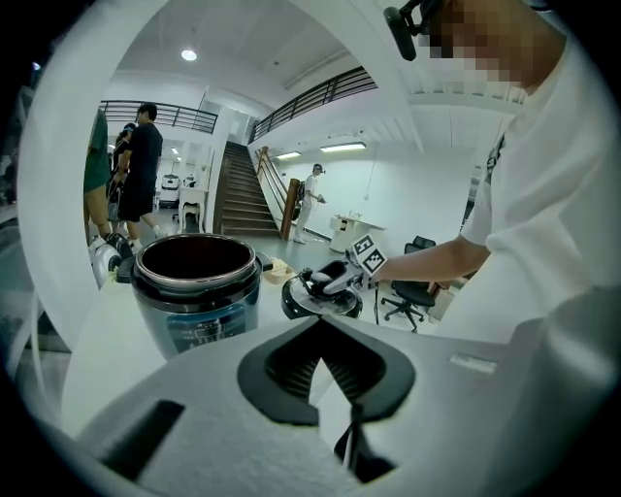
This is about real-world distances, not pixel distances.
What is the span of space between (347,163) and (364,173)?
0.551m

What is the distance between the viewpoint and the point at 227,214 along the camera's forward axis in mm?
2686

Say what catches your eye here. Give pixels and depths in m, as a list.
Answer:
- open pressure cooker pot (193,282): 0.154 m

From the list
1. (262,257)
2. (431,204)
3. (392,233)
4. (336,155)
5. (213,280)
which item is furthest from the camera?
(336,155)

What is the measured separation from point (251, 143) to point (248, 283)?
5886mm

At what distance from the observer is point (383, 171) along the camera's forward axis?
9.064 feet

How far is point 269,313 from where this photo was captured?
0.430 metres

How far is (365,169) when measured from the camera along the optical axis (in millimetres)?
3033

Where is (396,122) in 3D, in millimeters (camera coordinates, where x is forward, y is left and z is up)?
(1848, -1397, 2109)

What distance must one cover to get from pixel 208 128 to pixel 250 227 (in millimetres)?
4598

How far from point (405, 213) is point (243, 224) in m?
3.241

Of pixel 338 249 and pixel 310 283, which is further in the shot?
pixel 338 249

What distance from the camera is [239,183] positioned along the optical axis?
3389 mm

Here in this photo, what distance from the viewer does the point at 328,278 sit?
0.399 meters

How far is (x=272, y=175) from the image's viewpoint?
3666 millimetres

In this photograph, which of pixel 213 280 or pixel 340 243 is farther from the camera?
pixel 340 243

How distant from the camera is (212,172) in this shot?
187.5 centimetres

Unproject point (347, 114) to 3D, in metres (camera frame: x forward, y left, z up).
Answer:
(2.102, -0.616, 2.430)
